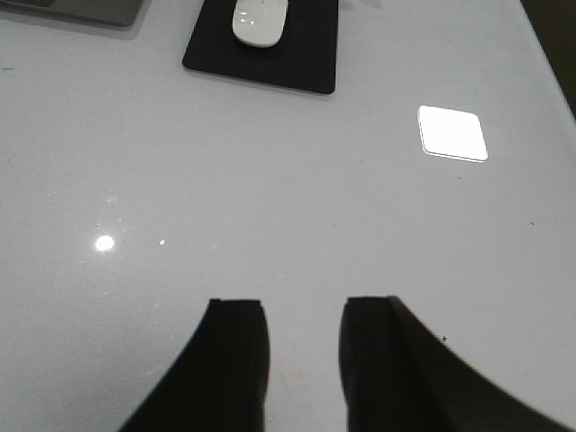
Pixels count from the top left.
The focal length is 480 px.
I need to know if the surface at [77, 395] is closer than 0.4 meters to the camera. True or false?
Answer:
True.
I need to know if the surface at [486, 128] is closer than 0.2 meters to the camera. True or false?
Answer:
False.
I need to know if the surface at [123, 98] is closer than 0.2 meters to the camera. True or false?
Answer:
False.
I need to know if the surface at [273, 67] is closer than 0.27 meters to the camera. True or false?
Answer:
False.
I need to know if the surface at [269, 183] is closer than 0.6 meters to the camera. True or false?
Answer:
True.
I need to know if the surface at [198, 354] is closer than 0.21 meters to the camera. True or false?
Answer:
True.
